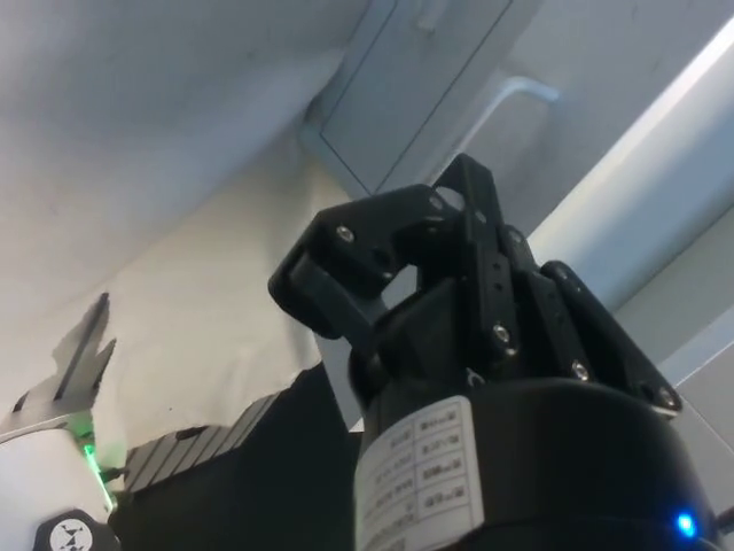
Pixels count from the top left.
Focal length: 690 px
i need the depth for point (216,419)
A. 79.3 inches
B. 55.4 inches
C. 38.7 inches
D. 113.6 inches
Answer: C.
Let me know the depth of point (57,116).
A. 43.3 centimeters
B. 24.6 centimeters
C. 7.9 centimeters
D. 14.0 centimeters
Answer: A.
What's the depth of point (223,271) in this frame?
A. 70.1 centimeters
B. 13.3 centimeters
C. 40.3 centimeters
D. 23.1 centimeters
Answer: A.
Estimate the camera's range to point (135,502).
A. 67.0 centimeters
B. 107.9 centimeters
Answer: B.
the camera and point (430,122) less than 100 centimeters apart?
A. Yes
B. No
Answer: A.
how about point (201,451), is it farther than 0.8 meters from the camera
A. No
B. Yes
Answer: B.
